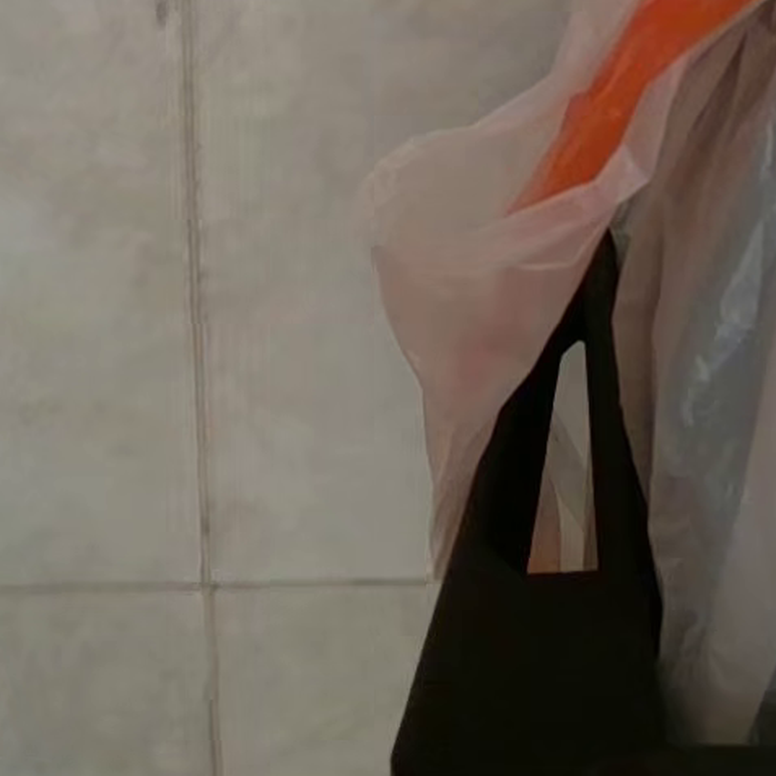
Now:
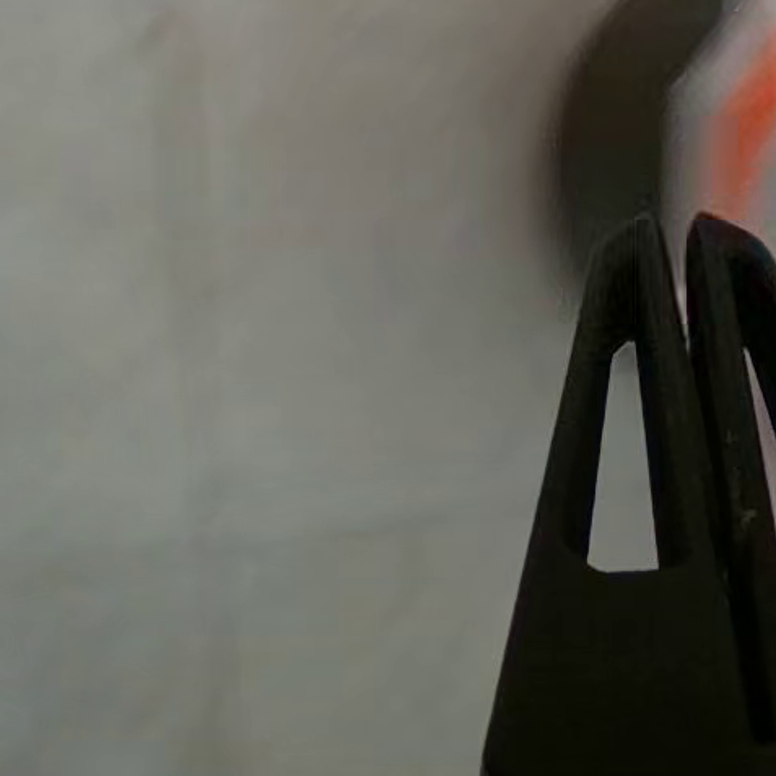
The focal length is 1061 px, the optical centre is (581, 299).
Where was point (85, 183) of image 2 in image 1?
[73, 174]
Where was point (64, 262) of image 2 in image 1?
[48, 262]
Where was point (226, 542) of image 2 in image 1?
[222, 586]
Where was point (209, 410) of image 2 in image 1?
[205, 438]
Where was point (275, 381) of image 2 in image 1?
[282, 411]
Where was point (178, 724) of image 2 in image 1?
out of view
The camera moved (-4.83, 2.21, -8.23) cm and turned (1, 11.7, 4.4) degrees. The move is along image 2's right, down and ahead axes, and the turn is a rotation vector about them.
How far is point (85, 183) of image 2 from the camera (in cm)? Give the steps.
Same point in image 1: (73, 174)
Lens distortion: small
Without the rotation = (73, 174) rotated by (-1, -11.7, -4.4) degrees = (-234, 231)
Shift in x = -234 − 85 = -319 px
Pixels from centre = -234 − 581 = -815 px
Depth = (focal length × move right − pixels from centre × move ahead) ÷ shift = (1061 × (-4.83) − (-815) × (-8.23)) ÷ (-319) = (-5124.63 − 6707.45) ÷ (-319) = -11832.08 ÷ (-319) = 37.1 cm
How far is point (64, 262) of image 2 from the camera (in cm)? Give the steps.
Same point in image 1: (48, 262)
Lens distortion: small
Without the rotation = (48, 262) rotated by (-1, -11.7, -4.4) degrees = (-260, 333)
Shift in x = -260 − 64 = -324 px
Pixels from centre = -260 − 581 = -841 px
Depth = (focal length × move right − pixels from centre × move ahead) ÷ shift = (1061 × (-4.83) − (-841) × (-8.23)) ÷ (-324) = (-5124.63 − 6921.43) ÷ (-324) = -12046.06 ÷ (-324) = 37.2 cm
